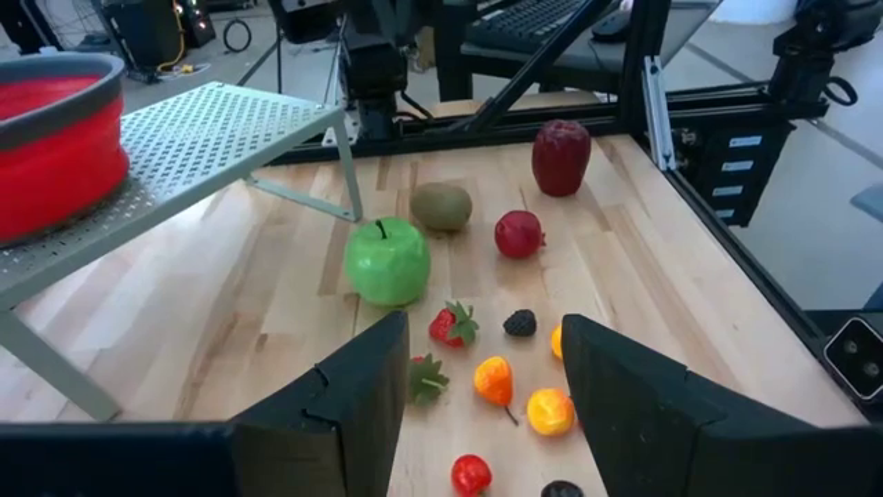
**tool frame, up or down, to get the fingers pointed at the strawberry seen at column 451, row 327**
Down.

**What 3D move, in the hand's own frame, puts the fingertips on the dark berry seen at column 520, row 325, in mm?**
Right: 51 mm, down: 126 mm and forward: 228 mm.

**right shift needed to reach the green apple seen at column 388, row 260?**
No.

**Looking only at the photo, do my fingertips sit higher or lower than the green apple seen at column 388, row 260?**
Lower.

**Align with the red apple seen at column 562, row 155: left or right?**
Right.

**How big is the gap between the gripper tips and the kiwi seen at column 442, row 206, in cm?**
37.0 cm.

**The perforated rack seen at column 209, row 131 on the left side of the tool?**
Yes.

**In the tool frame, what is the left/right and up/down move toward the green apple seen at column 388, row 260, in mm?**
Left: 59 mm and down: 79 mm.

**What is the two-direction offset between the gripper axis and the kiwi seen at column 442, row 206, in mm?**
Left: 15 mm and down: 60 mm.

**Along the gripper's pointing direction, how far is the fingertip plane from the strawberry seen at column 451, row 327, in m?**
0.224 m.

